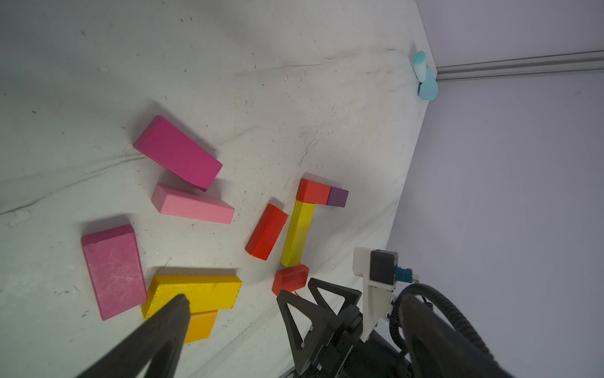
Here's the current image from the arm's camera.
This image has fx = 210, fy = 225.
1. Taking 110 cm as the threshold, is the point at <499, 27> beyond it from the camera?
Nope
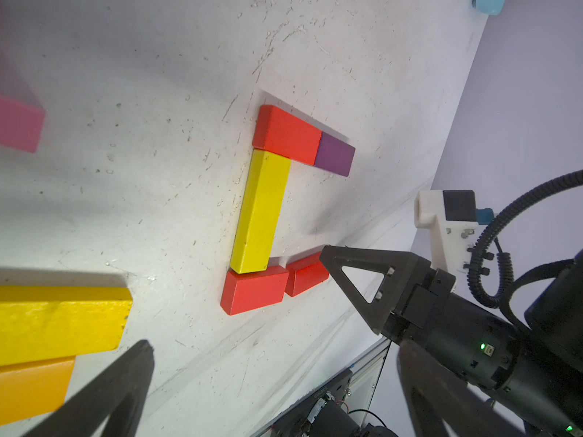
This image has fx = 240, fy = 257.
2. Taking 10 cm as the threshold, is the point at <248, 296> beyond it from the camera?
Yep
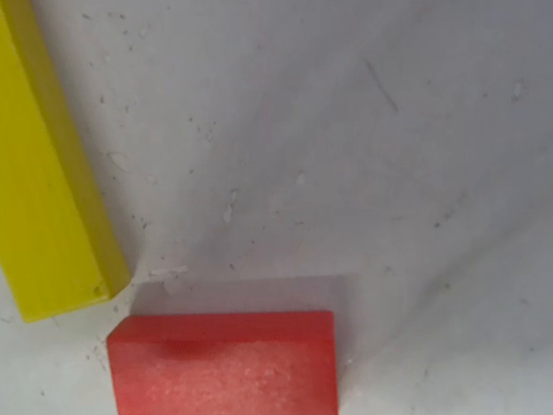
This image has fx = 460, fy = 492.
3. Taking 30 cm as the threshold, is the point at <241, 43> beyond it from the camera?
Nope
